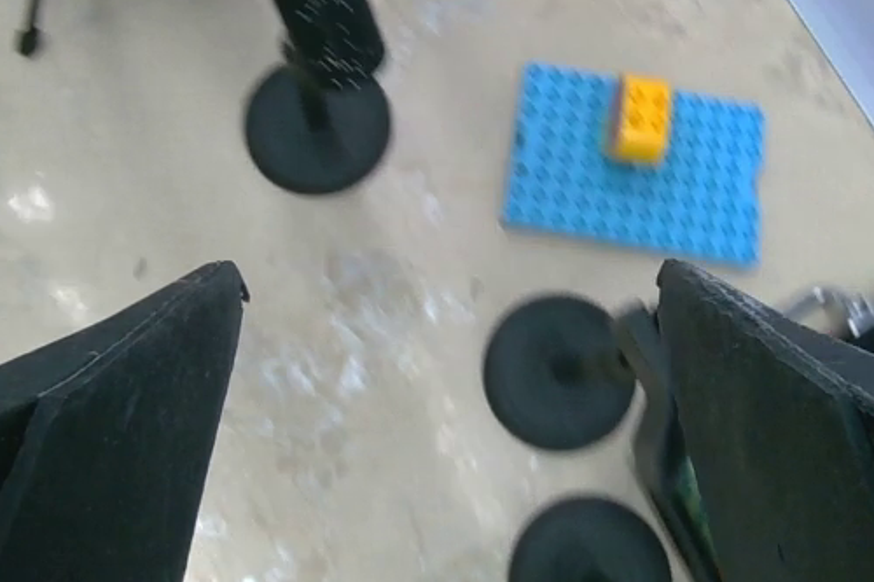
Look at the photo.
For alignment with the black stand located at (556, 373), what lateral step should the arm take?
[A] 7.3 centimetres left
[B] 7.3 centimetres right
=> [B]
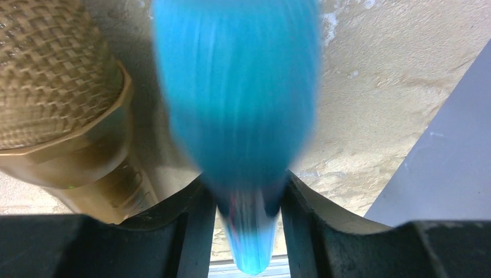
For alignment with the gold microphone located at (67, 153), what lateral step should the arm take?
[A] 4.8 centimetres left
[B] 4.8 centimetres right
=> [A]
